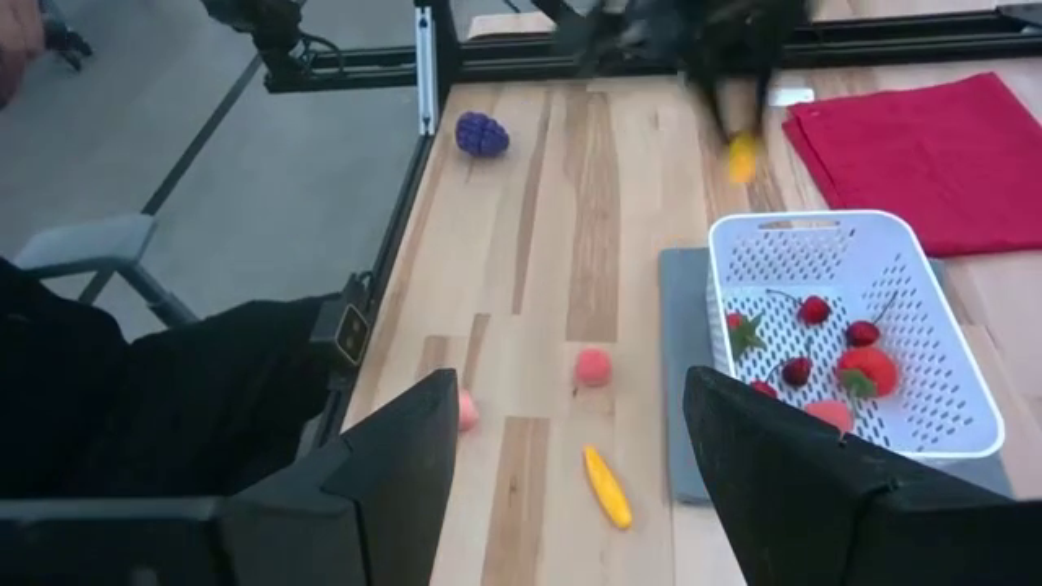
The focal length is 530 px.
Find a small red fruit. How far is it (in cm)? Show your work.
Position in the image: (866, 368)
Edges: (866, 347), (866, 397)
Size in the image = 397 − 347 = 50 px
True size ≈ 3.8 cm
Depth = focal length × true size / size in the image = 530 × 3.8 / 50 = 40.3 cm
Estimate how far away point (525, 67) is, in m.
0.71
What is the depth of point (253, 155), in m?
2.10
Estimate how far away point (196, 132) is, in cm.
224.1
